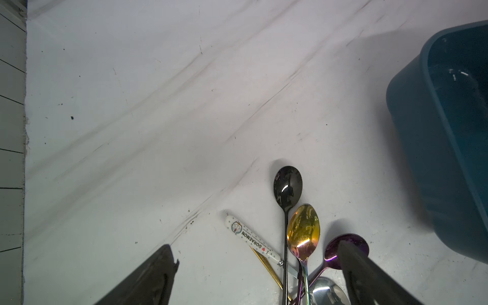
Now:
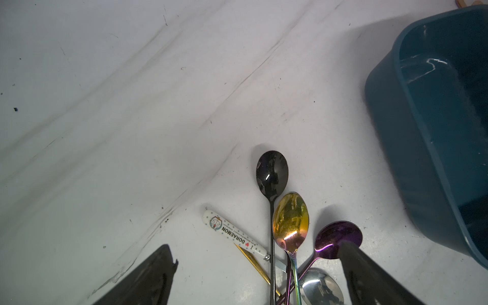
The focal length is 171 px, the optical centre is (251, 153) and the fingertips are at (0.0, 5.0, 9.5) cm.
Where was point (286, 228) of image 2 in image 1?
[299, 236]
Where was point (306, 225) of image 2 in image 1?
[317, 235]
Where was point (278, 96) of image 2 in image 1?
[295, 118]
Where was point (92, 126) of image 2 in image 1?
[133, 135]
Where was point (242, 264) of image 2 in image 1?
[257, 268]
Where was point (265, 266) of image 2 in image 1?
[278, 271]
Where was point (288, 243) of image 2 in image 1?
[300, 251]
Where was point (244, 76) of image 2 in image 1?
[265, 99]
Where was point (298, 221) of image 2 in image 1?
[311, 230]
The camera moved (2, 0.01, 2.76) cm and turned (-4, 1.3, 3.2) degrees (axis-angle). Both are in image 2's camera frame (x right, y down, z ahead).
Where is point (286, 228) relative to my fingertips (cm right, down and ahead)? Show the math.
Same point in image 1: (299, 236)
Lens distortion: small
Without the rotation = (299, 236) rotated by (4, -1.3, -3.2) degrees = (298, 219)
Disparity in x = 298 - 286 = 12 px
Pixels from centre = 298 - 251 = 47 px
Depth = (focal length · move right - pixels from centre · move ahead) / disparity = (171 · 2 - 47 · 2.76) / 12 = (342 - 129.72) / 12 = 212.28 / 12 = 17.7 cm
Right of the camera ≈ 3.5 cm
Down from the camera ≈ 7.3 cm
Offset = (right, down, depth) - fingertips = (3.5, 7.3, 17.7) - (0.0, 5.0, 9.5) = (3.5, 2.3, 8.2) cm
If I closed now, would that point be between the fingertips? no
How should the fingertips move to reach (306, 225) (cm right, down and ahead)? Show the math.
Same point in image 1: (317, 235)
Lens distortion: small, but non-square pixels can throw off triangulation
Depth ≈ 18.1 cm
Right of the camera ≈ 5.8 cm
Down from the camera ≈ 7.1 cm
Offset = (right, down, depth) - fingertips = (5.8, 7.1, 18.1) - (0.0, 5.0, 9.5) = (5.8, 2.1, 8.6) cm
If I closed now, would that point be between the fingertips? no
